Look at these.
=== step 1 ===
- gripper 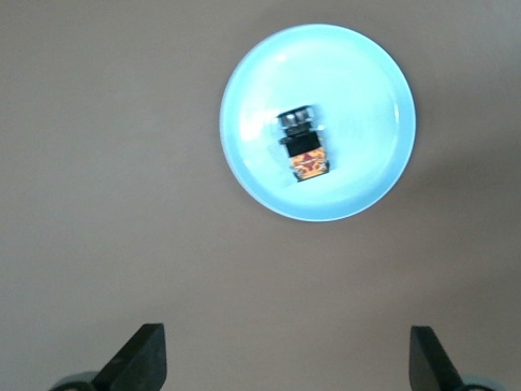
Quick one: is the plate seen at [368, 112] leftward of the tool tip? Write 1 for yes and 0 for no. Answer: 0
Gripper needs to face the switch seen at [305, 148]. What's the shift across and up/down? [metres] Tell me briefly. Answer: 0.002 m right and 0.082 m up in the gripper's frame.
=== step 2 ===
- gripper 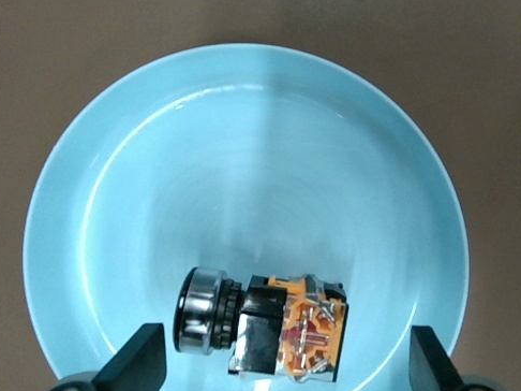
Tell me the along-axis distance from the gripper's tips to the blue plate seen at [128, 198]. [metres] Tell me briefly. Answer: It's 0.026 m.
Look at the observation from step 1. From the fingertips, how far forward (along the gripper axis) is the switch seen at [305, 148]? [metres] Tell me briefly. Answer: 0.229 m.
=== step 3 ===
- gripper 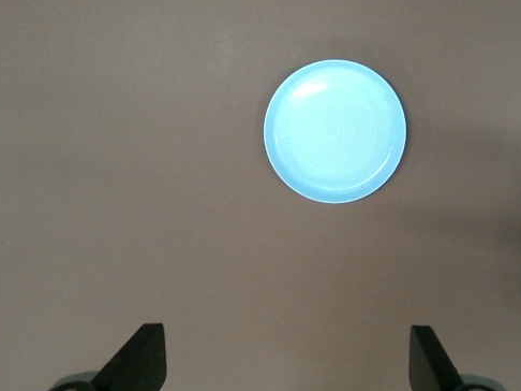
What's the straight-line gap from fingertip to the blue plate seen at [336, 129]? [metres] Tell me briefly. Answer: Looks like 0.419 m.
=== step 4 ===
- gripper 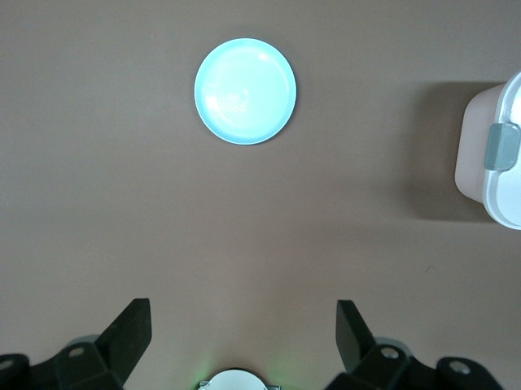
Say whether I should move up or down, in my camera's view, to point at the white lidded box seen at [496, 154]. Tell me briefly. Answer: Move the hand up.
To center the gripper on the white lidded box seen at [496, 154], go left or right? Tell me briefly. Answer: Right.
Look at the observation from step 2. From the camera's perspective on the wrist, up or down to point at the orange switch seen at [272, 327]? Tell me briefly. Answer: Up.
